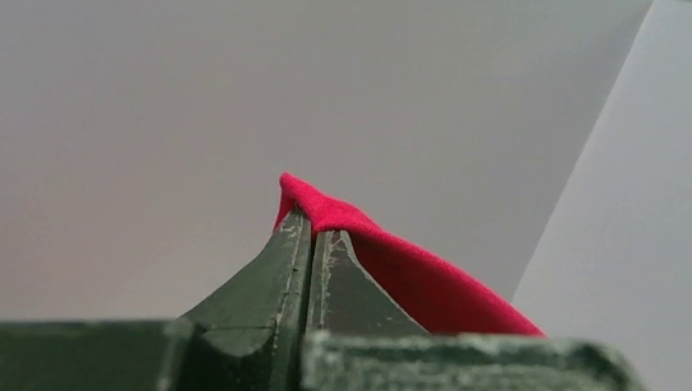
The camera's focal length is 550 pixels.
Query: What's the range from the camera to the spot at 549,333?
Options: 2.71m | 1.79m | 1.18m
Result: 1.18m
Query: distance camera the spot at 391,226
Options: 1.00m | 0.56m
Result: 1.00m
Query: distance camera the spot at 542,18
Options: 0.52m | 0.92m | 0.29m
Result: 0.92m
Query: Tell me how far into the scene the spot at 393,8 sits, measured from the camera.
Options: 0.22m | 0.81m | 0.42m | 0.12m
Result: 0.81m
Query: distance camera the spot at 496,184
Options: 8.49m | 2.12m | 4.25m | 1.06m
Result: 1.06m
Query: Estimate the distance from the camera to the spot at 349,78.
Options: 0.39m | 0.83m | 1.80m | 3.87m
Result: 0.83m
